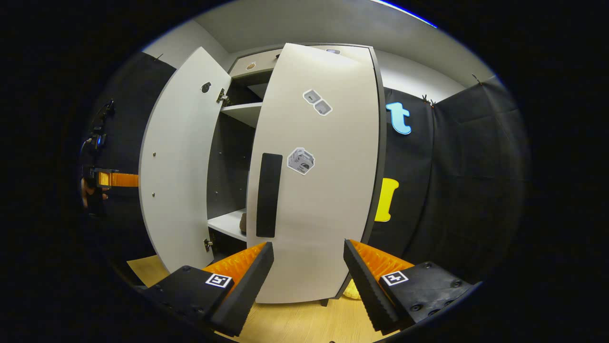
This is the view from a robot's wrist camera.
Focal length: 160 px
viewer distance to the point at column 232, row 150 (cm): 57.1
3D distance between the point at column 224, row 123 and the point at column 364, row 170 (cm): 51.8
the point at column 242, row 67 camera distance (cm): 41.6
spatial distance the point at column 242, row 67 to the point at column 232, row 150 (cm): 40.2
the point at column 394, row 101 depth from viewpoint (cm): 86.5
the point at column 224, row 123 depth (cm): 49.1
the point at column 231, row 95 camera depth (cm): 46.9
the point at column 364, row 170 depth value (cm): 33.8
